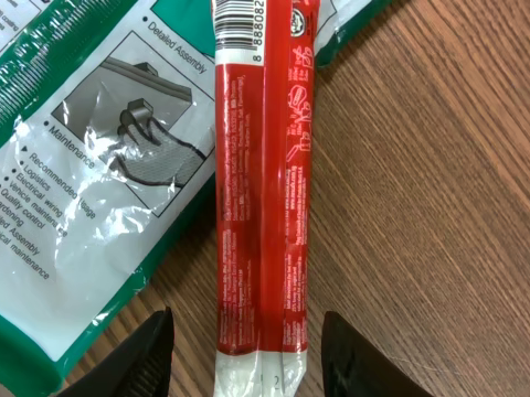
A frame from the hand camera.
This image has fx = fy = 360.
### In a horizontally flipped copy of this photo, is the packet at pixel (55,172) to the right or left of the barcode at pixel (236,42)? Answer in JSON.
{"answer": "right"}

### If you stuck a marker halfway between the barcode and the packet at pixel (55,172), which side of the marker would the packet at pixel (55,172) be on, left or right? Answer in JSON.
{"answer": "left"}

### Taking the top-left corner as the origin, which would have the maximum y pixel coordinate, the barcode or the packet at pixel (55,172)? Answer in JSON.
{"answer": "the packet"}

